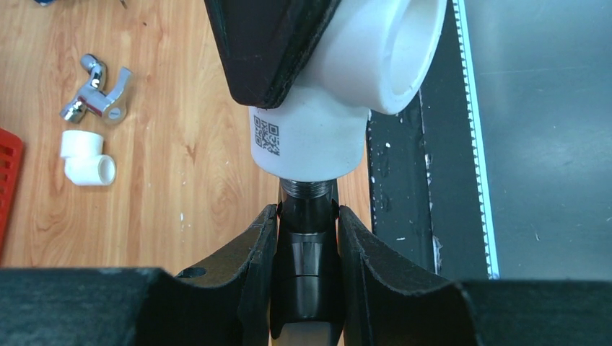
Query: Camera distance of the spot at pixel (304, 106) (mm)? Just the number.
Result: 78
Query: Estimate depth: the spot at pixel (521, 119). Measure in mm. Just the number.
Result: 357
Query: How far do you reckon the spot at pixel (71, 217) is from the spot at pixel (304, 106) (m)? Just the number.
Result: 0.388
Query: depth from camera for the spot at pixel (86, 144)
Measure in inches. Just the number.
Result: 13.0
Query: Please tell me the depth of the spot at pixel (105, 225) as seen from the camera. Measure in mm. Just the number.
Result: 347
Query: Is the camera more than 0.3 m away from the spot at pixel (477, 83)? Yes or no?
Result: Yes.
